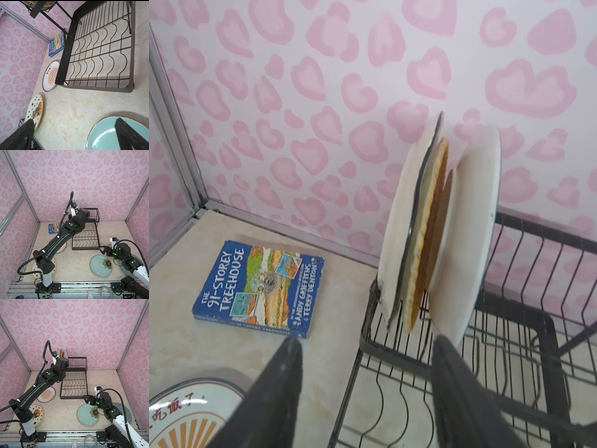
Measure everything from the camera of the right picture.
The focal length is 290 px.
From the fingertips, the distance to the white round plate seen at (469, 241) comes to 5.3 in.
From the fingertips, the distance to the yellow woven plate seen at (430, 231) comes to 6.1 in.
